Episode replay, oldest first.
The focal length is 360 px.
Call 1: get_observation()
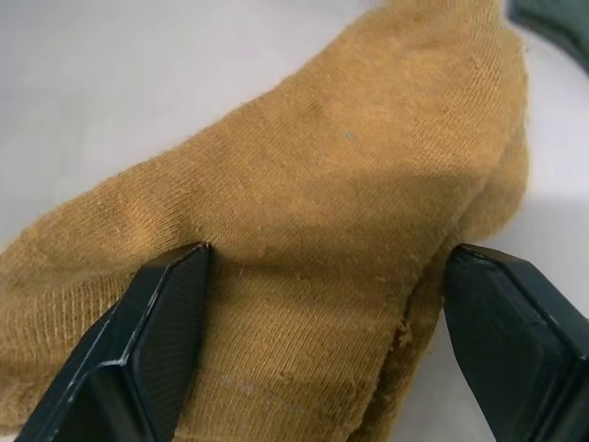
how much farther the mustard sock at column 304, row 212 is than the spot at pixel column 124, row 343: 0.033 metres
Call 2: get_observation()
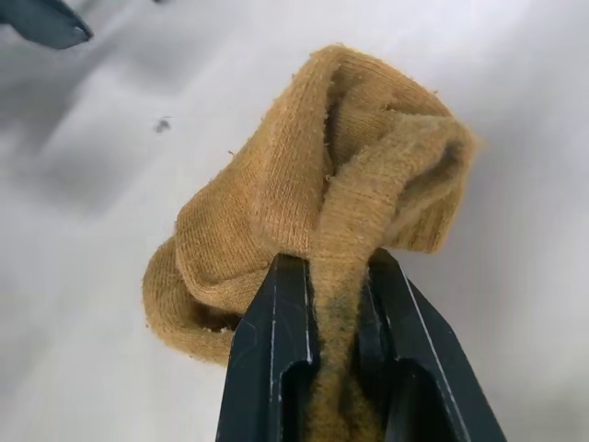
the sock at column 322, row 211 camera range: 0.073 metres
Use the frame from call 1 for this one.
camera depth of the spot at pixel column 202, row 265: 0.089 metres
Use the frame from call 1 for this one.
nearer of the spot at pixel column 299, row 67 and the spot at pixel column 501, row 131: the spot at pixel column 501, row 131
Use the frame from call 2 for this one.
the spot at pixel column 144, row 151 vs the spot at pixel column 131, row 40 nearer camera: the spot at pixel column 144, row 151
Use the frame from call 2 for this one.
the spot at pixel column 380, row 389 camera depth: 0.061 metres
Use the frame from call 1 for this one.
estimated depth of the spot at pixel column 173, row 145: 0.113 metres
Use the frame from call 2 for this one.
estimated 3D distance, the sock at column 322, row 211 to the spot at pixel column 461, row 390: 0.039 metres
